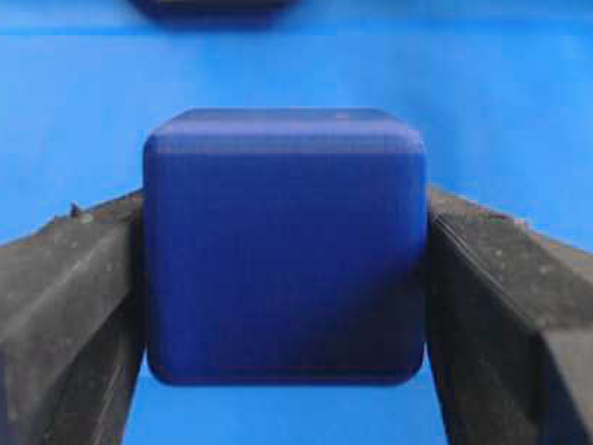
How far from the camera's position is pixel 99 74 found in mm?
598

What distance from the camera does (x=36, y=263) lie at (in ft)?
0.39

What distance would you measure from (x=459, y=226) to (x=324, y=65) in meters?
0.49

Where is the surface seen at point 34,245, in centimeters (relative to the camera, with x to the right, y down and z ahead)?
(-3.5, 0.3, 12.5)

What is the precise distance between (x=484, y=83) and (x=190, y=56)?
0.637 ft

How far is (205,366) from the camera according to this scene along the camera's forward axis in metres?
0.14

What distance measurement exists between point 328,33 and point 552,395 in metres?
0.56

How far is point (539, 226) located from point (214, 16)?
0.26 m

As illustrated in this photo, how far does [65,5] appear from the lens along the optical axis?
24.99 inches

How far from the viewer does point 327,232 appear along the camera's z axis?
140mm

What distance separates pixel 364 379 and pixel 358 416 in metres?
0.33

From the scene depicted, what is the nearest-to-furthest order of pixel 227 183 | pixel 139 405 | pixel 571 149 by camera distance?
pixel 227 183 → pixel 139 405 → pixel 571 149

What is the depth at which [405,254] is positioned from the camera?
0.14 m

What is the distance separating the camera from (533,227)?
1.782 ft

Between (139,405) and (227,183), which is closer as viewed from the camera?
(227,183)

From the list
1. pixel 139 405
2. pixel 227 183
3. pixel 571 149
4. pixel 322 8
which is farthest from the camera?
pixel 322 8

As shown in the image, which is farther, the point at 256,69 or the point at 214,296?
the point at 256,69

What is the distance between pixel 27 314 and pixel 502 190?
1.582ft

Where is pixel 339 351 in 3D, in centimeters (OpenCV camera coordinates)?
(0.6, 1.9, 14.3)

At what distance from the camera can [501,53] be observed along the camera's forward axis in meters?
0.63

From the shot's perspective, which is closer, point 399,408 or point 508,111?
point 399,408

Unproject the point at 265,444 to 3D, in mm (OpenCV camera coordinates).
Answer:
(-15, 106, 455)

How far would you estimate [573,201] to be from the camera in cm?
55.7
